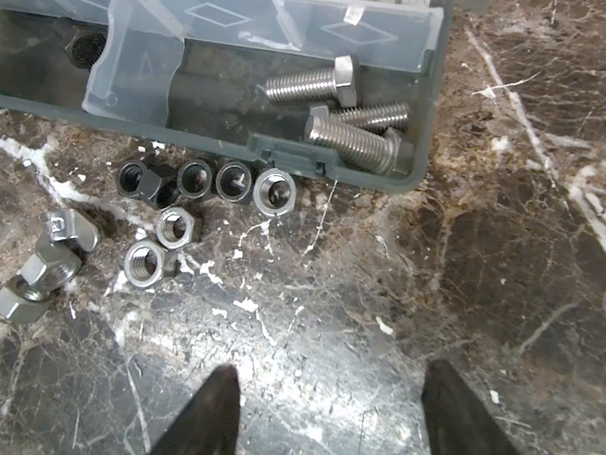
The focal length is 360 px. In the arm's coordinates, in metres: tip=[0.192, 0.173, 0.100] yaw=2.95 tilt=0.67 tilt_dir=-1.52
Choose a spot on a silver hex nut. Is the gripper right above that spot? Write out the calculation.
Silver hex nut: at (19, 303)
Spot straight below the gripper: (362, 315)
Offset right in the picture ≈ -0.177 m
Offset up in the picture ≈ 0.005 m
Picture right, in the arm's axes = (cos(yaw), sin(yaw)) = (cos(2.95), sin(2.95)) = (-0.982, 0.190)
Picture up, in the arm's axes = (-sin(yaw), cos(yaw)) = (-0.190, -0.982)
Move = offset right × picture right + offset up × picture up = -0.177 × (-0.982, 0.190) + 0.005 × (-0.190, -0.982) = (0.173, -0.039) m
Goal = tip + move = (0.192, 0.173) + (0.173, -0.039) = (0.365, 0.134) m
Length of the move = √(0.173² + (-0.039)²) = 0.177 m
Lined up (within 0.02 m)? 0.177 ≥ 0.02, so no
